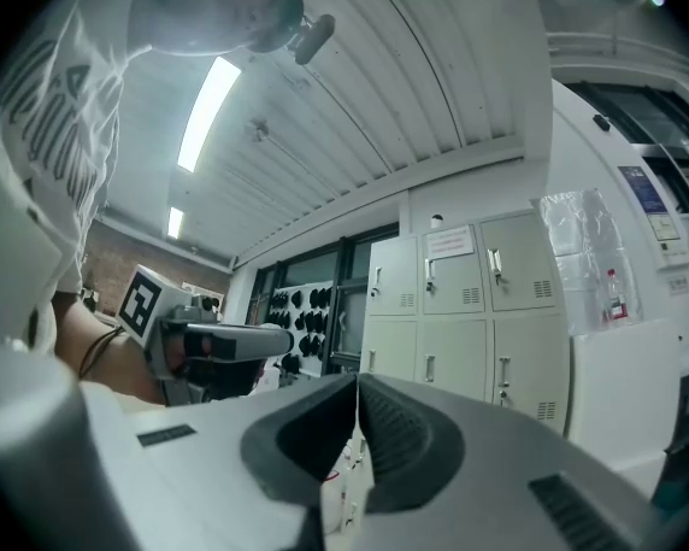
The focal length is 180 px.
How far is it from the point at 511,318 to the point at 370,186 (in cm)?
181.9

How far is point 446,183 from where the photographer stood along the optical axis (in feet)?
4.620

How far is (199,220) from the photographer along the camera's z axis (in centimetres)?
288.1

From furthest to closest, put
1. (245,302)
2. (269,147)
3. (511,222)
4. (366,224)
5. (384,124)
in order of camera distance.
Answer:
(245,302) → (366,224) → (269,147) → (384,124) → (511,222)

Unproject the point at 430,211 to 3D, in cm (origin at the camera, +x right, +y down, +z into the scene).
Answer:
(73.7, -56.0, 143.3)

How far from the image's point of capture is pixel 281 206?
2466 millimetres

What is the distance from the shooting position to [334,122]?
1307 mm

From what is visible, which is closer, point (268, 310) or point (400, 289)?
point (400, 289)

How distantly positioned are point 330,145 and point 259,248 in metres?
2.647

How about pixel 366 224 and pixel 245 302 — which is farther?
pixel 245 302

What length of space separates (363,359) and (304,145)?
188.4 centimetres

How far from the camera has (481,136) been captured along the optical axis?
1108 millimetres

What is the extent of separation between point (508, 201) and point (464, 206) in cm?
34.6

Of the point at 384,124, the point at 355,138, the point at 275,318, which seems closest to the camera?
the point at 384,124

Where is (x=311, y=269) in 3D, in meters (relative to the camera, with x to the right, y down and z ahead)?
(-0.543, -0.100, 2.958)

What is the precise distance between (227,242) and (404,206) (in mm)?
3781

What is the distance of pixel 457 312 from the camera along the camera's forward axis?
2.183ft

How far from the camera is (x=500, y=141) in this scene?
102.6 cm

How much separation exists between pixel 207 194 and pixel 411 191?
9.076ft

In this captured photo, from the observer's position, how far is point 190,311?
169 millimetres

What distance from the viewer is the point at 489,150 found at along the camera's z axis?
108.4 centimetres

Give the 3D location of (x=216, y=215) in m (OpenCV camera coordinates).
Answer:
(-2.198, -1.043, 2.718)

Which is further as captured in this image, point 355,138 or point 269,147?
point 269,147
